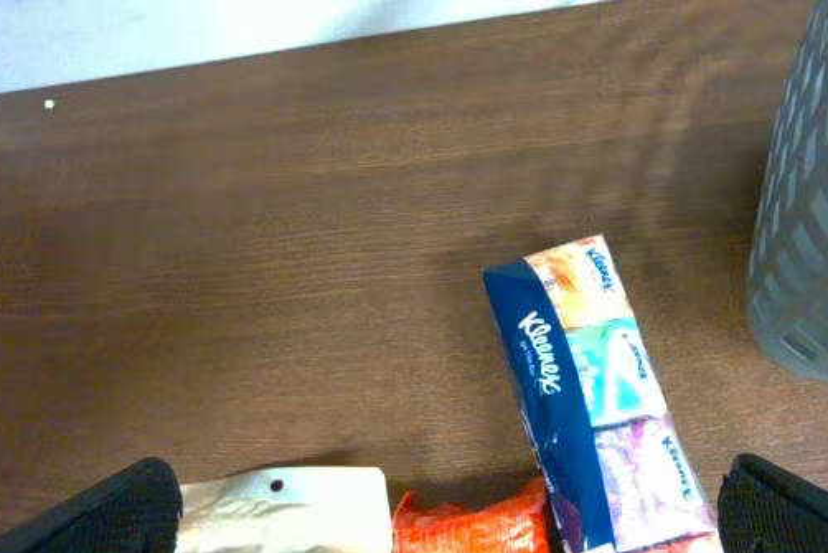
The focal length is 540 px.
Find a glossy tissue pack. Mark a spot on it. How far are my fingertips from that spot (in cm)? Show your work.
Where the fingertips would meet: pixel (460, 489), depth ≈ 9.5 cm
Glossy tissue pack: pixel (630, 505), depth ≈ 24.3 cm
Forward = object depth − fingertip depth = 24.3 − 9.5 = 14.8 cm
Right of the fingertips ≈ 7.6 cm
Down from the fingertips ≈ 6.0 cm
Straight-line distance = √(forward² + right² + down²) = √(14.8² + 7.6² + 6.0²) = 17.7 cm
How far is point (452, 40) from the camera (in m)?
0.463
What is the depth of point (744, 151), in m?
0.380
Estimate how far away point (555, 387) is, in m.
0.266
